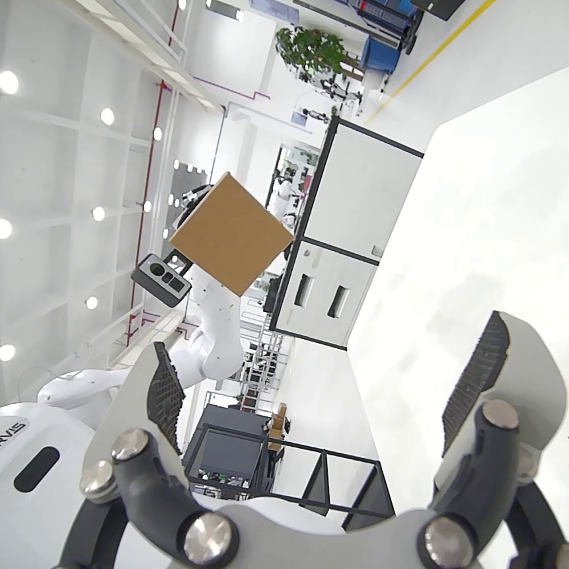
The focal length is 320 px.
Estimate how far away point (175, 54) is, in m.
5.072
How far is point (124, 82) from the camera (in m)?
4.731
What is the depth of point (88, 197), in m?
4.762
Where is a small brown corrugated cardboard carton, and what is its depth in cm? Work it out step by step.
Location: (229, 235)
Opposite edges: (197, 206), (265, 268)
Size in pixels = √((265 - 197)² + (268 - 206)²) = 92 px
True size ≈ 8.0 cm
Depth = focal length × true size / size in pixels = 320 × 8.0 / 92 = 27.8 cm
